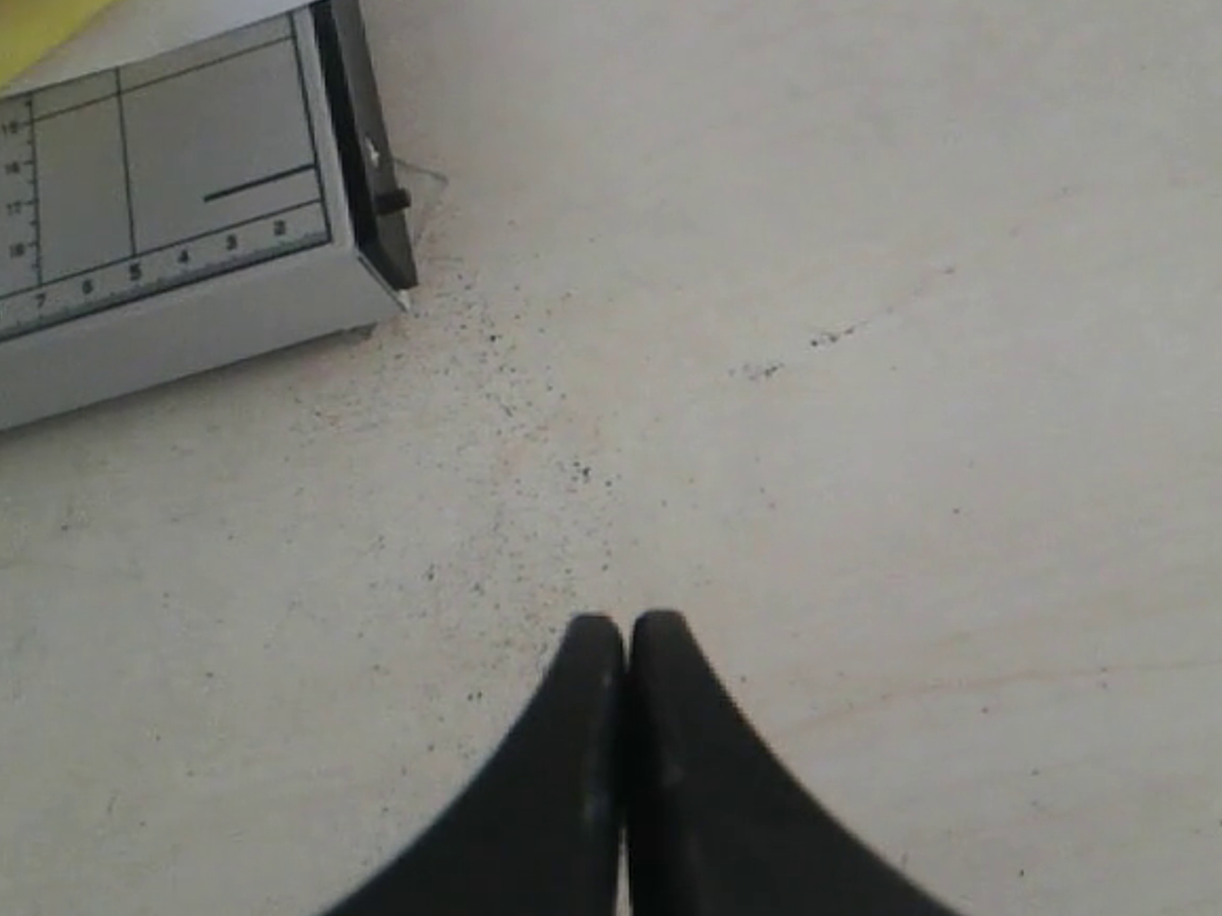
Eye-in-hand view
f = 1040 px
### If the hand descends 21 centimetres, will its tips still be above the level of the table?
no

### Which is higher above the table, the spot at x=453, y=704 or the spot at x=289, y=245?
It's the spot at x=289, y=245.

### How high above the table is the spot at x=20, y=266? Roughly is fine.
Its height is 4 centimetres.

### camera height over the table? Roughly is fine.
It's 21 centimetres up.

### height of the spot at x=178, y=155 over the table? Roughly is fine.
It's 4 centimetres up.

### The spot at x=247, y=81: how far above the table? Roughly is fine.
It's 4 centimetres up.

